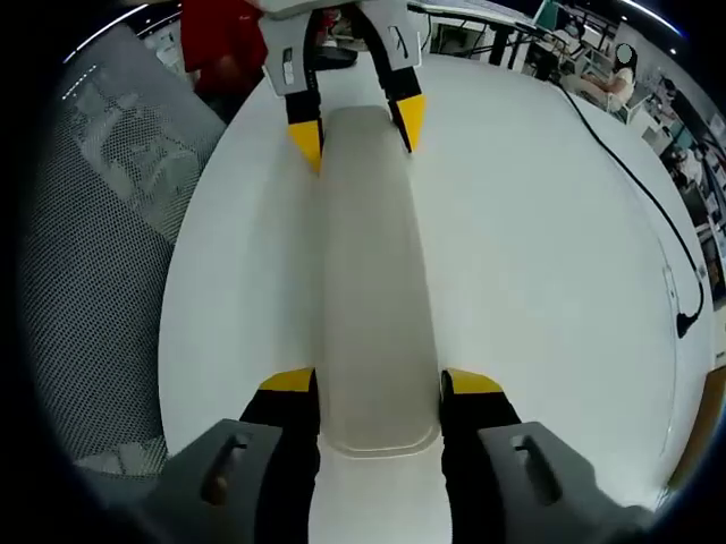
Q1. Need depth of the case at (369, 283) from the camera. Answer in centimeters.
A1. 10.9 centimeters

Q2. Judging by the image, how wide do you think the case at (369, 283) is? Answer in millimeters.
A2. 49 millimeters

